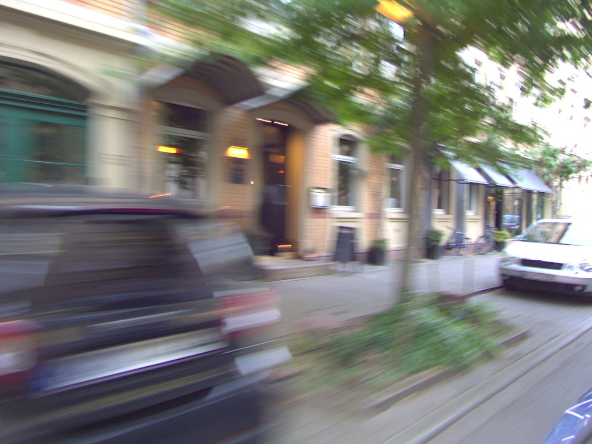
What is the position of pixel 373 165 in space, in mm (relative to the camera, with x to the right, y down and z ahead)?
(1969, -1415, 10456)

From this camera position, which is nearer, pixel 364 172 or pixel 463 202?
pixel 364 172

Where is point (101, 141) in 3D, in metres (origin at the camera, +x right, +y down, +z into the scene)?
(-2.89, -1.16, 5.66)

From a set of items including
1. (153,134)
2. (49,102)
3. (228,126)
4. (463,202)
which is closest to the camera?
(49,102)

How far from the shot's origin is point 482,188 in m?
15.1

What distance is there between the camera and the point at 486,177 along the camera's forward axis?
15.2 metres

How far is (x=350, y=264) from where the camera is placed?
31.4 ft

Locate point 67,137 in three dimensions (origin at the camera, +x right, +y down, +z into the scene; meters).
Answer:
(-4.18, -1.49, 6.89)

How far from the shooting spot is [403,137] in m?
11.4

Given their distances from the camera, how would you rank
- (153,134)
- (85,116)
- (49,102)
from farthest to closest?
(153,134)
(85,116)
(49,102)

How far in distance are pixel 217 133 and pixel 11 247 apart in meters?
5.98

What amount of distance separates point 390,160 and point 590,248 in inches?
195

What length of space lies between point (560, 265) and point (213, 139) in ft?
21.1

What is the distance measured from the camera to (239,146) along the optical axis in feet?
24.7

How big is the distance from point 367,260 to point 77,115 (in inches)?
287

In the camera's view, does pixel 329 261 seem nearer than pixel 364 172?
Yes

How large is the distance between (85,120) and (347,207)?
6.37 meters

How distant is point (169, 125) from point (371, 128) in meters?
5.98

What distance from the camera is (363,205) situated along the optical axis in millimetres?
10247

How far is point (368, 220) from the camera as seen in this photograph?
10392 mm

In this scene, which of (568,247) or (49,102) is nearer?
(49,102)

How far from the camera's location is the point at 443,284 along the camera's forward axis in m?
8.00

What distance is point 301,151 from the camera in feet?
28.9
